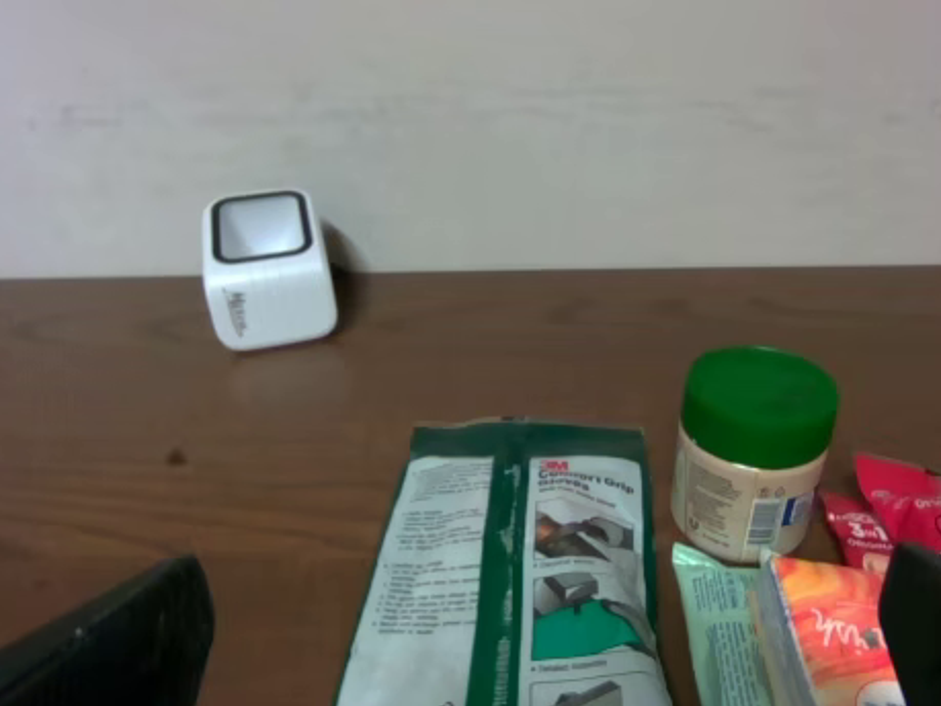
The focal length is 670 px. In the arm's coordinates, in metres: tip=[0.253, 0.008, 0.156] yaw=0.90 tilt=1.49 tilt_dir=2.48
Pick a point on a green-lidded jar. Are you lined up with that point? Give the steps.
Green-lidded jar: pixel (757, 419)
Going straight down, the gripper lands: below the picture
Gap right in the picture ≈ 0.086 m
Gap up in the picture ≈ 0.165 m
Picture right, in the arm's axes = (cos(yaw), sin(yaw)) = (cos(0.90), sin(0.90)) = (0.622, 0.783)
Picture up, in the arm's axes = (-sin(yaw), cos(yaw)) = (-0.783, 0.622)
Move = gap right × picture right + gap up × picture up = 0.086 × (0.622, 0.783) + 0.165 × (-0.783, 0.622) = (-0.076, 0.170) m
Goal = tip + move = (0.253, 0.008) + (-0.076, 0.170) = (0.177, 0.178) m
Length of the move = √((-0.076)² + 0.170²) = 0.186 m
Lined up (within 0.02 m)? 0.186 ≥ 0.02, so no
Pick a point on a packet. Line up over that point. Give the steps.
Packet: pixel (857, 530)
Going straight down, the gripper lands: below the picture
Gap right in the picture ≈ 0.145 m
Gap up in the picture ≈ 0.173 m
Picture right, in the arm's axes = (cos(yaw), sin(yaw)) = (cos(0.90), sin(0.90)) = (0.622, 0.783)
Picture up, in the arm's axes = (-sin(yaw), cos(yaw)) = (-0.783, 0.622)
Move = gap right × picture right + gap up × picture up = 0.145 × (0.622, 0.783) + 0.173 × (-0.783, 0.622) = (-0.045, 0.221) m
Goal = tip + move = (0.253, 0.008) + (-0.045, 0.221) = (0.208, 0.229) m
Length of the move = √((-0.045)² + 0.221²) = 0.226 m
Already lined up (within 0.02 m)? 0.226 ≥ 0.02, so no
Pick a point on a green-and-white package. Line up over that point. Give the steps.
Green-and-white package: pixel (503, 649)
Going straight down, the gripper lands: below the picture
Gap right in the picture ≈ -0.021 m
Gap up in the picture ≈ 0.107 m
Picture right, in the arm's axes = (cos(yaw), sin(yaw)) = (cos(0.90), sin(0.90)) = (0.622, 0.783)
Picture up, in the arm's axes = (-sin(yaw), cos(yaw)) = (-0.783, 0.622)
Move = gap right × picture right + gap up × picture up = -0.021 × (0.622, 0.783) + 0.107 × (-0.783, 0.622) = (-0.097, 0.050) m
Goal = tip + move = (0.253, 0.008) + (-0.097, 0.050) = (0.156, 0.058) m
Length of the move = √((-0.097)² + 0.050²) = 0.109 m
Already lined up (within 0.02 m)? 0.109 ≥ 0.02, so no
